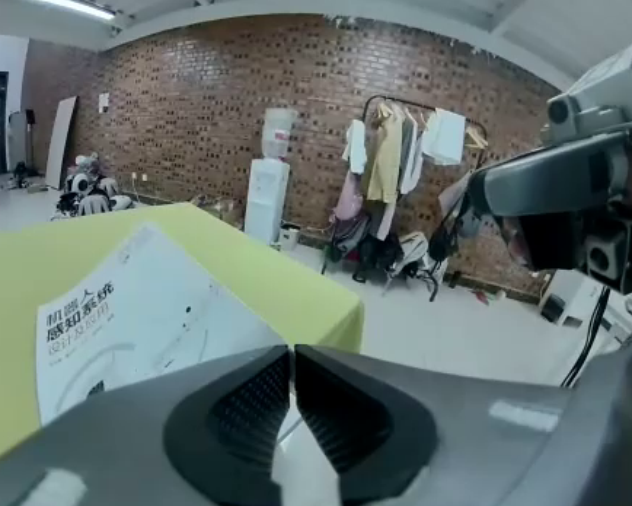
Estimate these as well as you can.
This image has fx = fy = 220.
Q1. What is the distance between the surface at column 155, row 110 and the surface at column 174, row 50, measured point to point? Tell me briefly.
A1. About 3 feet.

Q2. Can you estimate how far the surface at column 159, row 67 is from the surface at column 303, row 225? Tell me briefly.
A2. Around 9 feet.

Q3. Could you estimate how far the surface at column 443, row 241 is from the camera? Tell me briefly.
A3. Approximately 6 feet.

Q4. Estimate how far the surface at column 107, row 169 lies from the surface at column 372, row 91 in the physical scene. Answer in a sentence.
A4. That's roughly 13 feet.

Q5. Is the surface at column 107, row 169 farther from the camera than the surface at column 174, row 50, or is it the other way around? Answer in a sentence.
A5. The surface at column 107, row 169 lies farther out.

